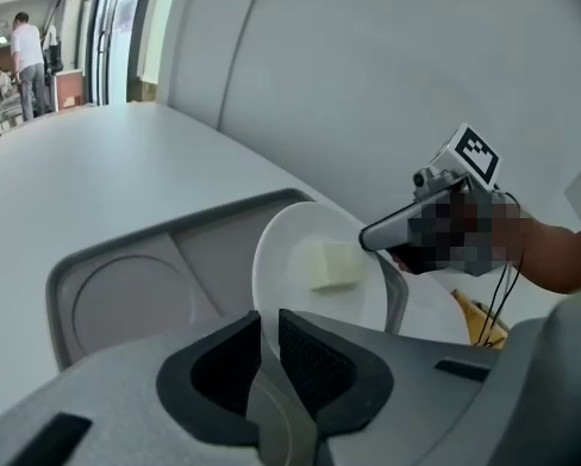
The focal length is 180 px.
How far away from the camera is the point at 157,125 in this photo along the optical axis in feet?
1.14

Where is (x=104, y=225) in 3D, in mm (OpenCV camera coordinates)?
(-203, -5, 135)

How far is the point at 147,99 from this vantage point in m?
0.98

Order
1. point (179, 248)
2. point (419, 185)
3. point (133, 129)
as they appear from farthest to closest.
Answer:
point (133, 129), point (419, 185), point (179, 248)

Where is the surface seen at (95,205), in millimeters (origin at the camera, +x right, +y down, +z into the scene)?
(-236, -31, 143)

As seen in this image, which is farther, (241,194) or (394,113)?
(394,113)

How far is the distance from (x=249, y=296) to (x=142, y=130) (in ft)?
1.52

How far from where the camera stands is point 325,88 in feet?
1.18

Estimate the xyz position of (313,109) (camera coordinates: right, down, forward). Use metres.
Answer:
(0.067, -0.307, 0.395)

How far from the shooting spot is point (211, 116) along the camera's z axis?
509mm

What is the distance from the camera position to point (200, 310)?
0.390ft

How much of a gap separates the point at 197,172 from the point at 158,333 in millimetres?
255

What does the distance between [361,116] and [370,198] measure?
0.20 metres

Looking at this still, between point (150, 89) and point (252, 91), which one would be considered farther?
point (150, 89)

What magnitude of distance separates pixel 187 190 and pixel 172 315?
0.18 m

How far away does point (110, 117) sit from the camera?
0.30 meters

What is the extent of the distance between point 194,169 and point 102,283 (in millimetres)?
235

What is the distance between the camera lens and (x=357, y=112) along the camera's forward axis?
14.29 inches

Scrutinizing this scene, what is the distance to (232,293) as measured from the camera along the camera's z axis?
0.14 meters

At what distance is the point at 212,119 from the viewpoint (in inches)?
20.27

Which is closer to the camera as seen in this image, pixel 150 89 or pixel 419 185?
pixel 419 185

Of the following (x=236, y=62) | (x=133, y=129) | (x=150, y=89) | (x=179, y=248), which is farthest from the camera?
(x=150, y=89)

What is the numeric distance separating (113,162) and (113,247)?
0.22 m
